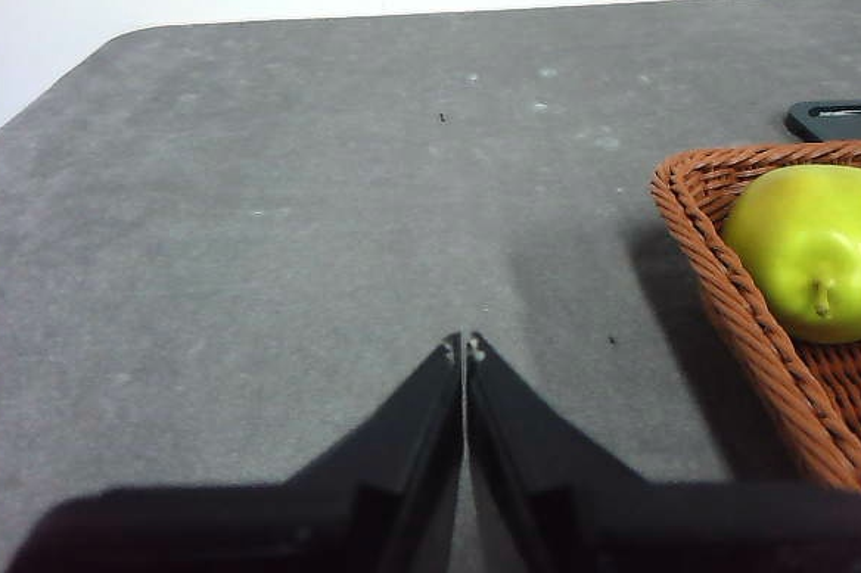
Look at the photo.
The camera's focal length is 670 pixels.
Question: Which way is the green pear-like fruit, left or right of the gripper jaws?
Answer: right

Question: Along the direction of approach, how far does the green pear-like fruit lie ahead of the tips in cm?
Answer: 10.3 centimetres

